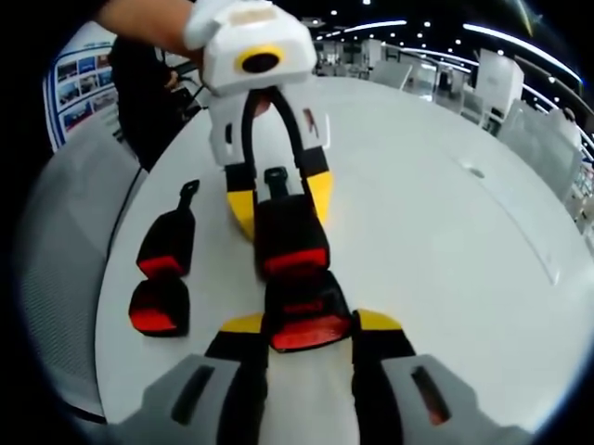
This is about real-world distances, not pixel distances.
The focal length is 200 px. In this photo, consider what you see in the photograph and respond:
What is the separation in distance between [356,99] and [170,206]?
26.10 inches

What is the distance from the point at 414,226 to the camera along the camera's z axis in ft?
0.58

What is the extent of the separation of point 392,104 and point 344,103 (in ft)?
0.67

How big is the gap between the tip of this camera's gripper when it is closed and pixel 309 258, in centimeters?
4.2

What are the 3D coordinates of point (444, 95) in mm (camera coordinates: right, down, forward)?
(3761, -3541, 3354)

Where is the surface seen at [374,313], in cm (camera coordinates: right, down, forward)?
(4.0, 4.9, 9.8)

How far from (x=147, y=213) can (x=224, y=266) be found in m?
0.17

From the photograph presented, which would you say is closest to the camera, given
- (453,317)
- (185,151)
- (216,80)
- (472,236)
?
(216,80)

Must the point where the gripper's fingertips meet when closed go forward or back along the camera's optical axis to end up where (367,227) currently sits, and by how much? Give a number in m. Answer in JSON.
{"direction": "forward", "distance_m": 0.052}

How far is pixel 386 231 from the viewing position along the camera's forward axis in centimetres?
17.4

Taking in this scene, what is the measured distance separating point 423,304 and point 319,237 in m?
0.10

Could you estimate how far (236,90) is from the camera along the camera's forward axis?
0.10 metres

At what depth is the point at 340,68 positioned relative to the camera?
3.99 meters

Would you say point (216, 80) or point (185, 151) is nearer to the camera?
point (216, 80)

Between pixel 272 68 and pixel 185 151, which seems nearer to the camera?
pixel 272 68

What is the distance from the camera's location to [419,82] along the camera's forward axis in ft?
11.95

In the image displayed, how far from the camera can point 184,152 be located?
33.7 centimetres

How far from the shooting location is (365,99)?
57.9 centimetres

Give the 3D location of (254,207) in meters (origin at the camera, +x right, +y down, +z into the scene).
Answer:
(-0.040, -0.016, 0.155)

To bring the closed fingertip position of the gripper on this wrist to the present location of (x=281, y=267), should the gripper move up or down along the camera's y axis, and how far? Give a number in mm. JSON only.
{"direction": "up", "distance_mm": 36}

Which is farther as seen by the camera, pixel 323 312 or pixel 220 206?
pixel 220 206

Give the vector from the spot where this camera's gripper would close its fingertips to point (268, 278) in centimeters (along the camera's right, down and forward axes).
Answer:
(-2.8, -2.7, 0.5)

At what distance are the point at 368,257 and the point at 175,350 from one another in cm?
17.6

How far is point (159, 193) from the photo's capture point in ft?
0.80

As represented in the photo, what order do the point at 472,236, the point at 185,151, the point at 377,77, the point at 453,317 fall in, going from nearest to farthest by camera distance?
1. the point at 453,317
2. the point at 472,236
3. the point at 185,151
4. the point at 377,77

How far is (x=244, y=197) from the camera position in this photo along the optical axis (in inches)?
5.81

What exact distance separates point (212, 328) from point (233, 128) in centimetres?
15.0
